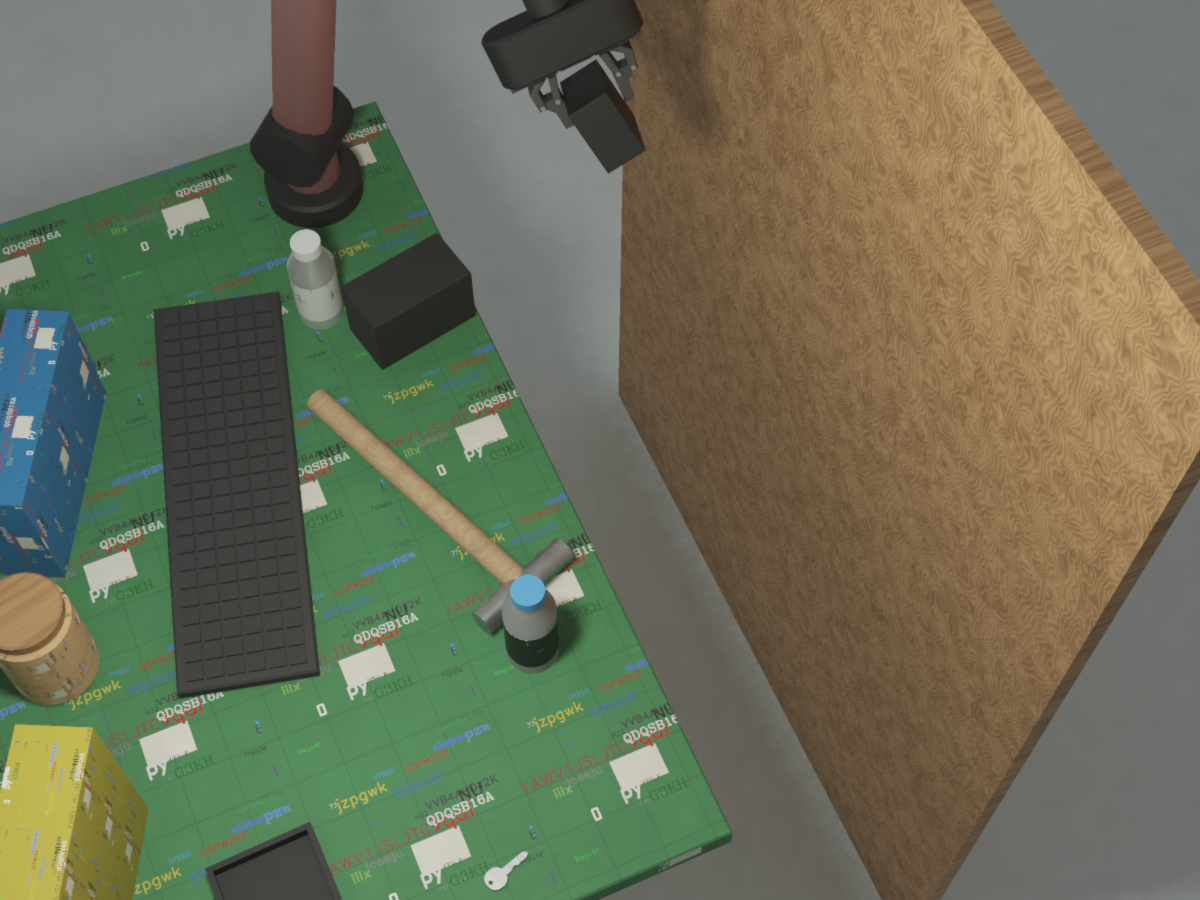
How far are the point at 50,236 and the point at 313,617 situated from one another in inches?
21.77

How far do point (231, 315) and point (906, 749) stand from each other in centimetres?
91.5

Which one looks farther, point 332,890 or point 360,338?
point 360,338

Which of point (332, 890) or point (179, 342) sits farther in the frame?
point (179, 342)

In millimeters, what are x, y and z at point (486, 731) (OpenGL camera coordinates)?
(-104, -257, -1599)

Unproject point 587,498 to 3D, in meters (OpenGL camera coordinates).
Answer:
(-0.019, -0.074, -2.685)

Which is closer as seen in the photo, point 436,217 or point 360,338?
point 360,338

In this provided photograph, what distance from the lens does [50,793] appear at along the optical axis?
136.0 centimetres

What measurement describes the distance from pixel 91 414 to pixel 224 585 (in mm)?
235

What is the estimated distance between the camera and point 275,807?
1.563 meters

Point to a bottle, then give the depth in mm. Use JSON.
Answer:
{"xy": [314, 281], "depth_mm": 1746}

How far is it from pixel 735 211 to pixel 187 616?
0.739 metres

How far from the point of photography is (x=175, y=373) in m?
1.771

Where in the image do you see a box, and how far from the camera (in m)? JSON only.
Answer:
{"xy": [409, 300], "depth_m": 1.742}

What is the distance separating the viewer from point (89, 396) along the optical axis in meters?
1.725

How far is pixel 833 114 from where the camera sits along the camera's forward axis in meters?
1.578

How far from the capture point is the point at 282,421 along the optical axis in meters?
1.747

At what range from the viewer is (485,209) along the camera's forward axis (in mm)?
2962

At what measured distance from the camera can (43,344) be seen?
1633 mm
